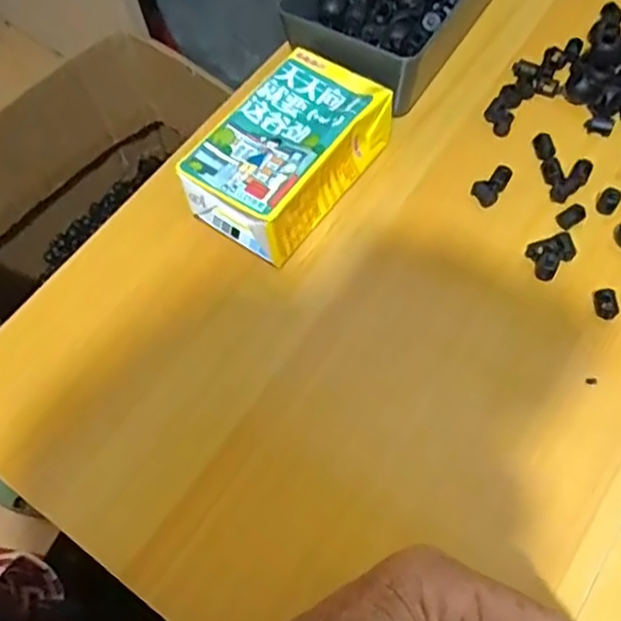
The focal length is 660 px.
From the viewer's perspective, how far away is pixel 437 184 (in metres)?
0.371

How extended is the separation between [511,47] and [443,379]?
0.749 feet

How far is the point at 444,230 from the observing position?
0.354m

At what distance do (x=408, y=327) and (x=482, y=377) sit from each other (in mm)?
43

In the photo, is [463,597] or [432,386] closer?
[463,597]

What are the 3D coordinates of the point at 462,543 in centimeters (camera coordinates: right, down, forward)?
(6.5, 10.0, 28.5)

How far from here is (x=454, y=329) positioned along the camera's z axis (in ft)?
1.073

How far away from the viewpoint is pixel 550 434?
301mm

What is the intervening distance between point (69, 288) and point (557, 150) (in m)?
0.277

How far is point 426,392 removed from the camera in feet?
1.037

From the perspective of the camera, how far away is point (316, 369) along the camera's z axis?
32.5cm

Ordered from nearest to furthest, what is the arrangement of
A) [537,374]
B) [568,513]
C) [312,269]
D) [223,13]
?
1. [568,513]
2. [537,374]
3. [312,269]
4. [223,13]

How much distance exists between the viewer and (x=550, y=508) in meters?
0.286

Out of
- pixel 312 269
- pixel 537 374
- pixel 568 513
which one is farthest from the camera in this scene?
pixel 312 269

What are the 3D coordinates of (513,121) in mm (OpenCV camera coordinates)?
(117, -109, 382)

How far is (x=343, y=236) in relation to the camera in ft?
1.170

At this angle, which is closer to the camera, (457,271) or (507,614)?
(507,614)

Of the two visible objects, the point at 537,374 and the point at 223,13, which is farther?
the point at 223,13

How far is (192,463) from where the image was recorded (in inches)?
11.91

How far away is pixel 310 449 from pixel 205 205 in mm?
140

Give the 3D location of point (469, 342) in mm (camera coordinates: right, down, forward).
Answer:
(78, 16, 324)

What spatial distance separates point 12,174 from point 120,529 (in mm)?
614

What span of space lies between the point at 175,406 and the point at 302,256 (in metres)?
0.102
